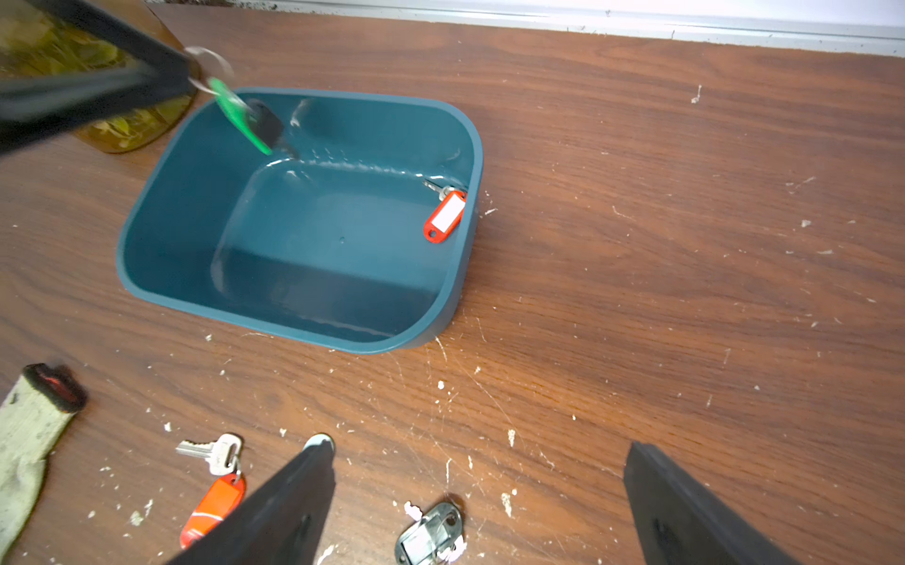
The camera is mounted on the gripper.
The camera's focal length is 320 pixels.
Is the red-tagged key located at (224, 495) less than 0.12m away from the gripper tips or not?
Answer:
no
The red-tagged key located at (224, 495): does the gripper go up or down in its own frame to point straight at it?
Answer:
down
